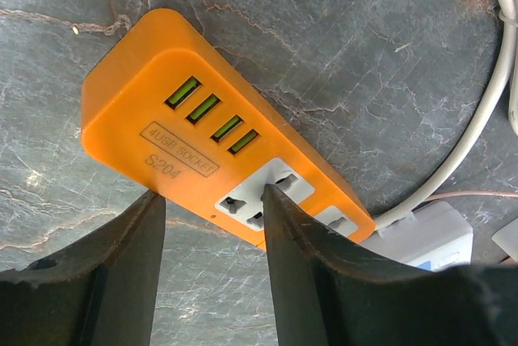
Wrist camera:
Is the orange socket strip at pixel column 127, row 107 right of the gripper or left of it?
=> Left
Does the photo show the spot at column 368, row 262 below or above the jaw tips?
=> Below
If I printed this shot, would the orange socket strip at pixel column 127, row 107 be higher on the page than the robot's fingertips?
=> Yes
